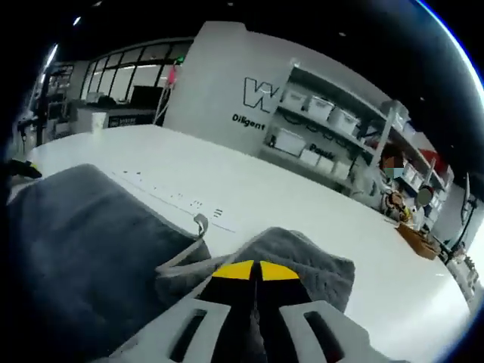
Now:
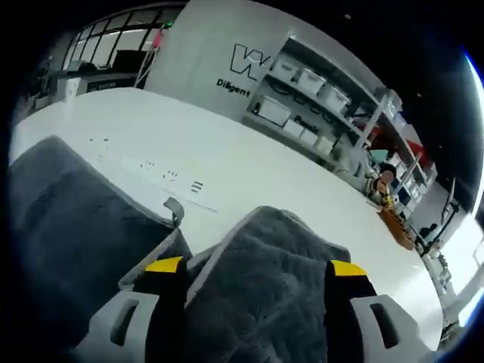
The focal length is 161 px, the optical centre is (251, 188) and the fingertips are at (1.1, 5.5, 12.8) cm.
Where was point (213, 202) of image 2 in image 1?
[232, 224]
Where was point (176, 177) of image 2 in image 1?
[201, 205]
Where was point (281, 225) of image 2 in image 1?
[288, 241]
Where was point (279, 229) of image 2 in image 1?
[285, 244]
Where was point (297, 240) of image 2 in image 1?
[302, 252]
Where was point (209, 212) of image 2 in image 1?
[229, 233]
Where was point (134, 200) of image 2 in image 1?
[166, 219]
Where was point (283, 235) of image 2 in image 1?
[289, 248]
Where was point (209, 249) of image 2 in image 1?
[224, 256]
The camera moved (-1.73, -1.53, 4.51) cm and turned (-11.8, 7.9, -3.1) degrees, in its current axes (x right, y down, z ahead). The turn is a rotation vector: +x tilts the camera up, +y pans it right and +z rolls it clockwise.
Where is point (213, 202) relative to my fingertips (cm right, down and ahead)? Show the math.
Same point in image 1: (232, 224)
Lens distortion: too large to triangulate
Estimated depth ≈ 21.4 cm
Right of the camera = (x - centre x) · depth / focal length = (213 - 251) · 21.4 / 161 = -5.1 cm
Down from the camera = (y - centre y) · depth / focal length = (202 - 188) · 21.4 / 161 = 1.9 cm
From the fingertips = (right, down, depth) - fingertips = (-5.1, 1.9, 21.4) - (1.1, 5.5, 12.8) = (-6.2, -3.6, 8.6) cm
Between the fingers? no
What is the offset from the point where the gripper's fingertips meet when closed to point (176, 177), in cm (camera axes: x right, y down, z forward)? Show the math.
Same point in image 1: (201, 205)
Lens distortion: small
With the camera's turn undone = (201, 205) rotated by (11.8, -7.9, 3.1) degrees = (175, 168)
Parallax in y = 168 - 177 = -9 px, too small to triangulate
Estimated depth ≈ 21.7 cm
Right of the camera ≈ -11.0 cm
Down from the camera ≈ -1.7 cm
From the fingertips = (right, down, depth) - fingertips = (-11.0, -1.7, 21.7) - (1.1, 5.5, 12.8) = (-12.1, -7.2, 8.9) cm
Between the fingers? no
